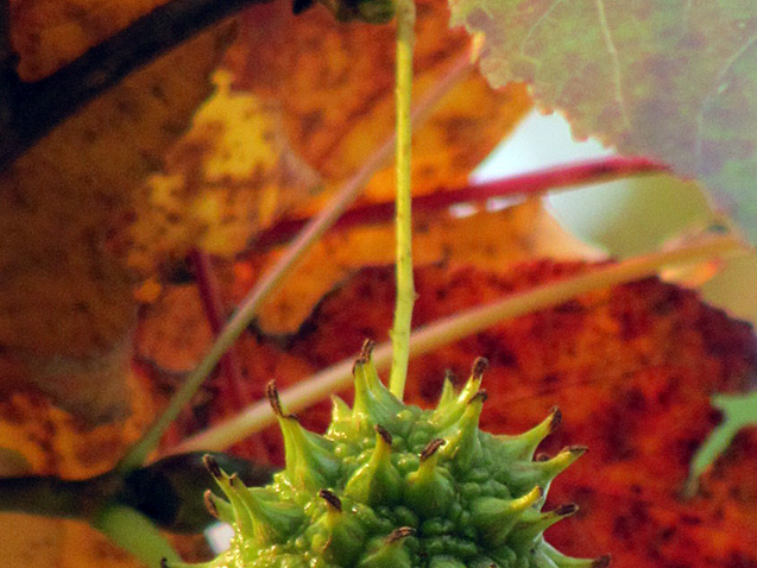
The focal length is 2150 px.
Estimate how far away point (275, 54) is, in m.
0.18
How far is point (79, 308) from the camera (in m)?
0.17
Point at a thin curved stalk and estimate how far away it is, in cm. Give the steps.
Pixel: (462, 329)
Edges: (177, 448), (738, 239)
Apparent size = sqrt((738 - 177)^2 + (448 - 239)^2) = 599 px
True size ≈ 5.0 cm
Depth = focal length * true size / apparent size = 2150 * 5.0 / 599 = 17.9 cm
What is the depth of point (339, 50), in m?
0.19
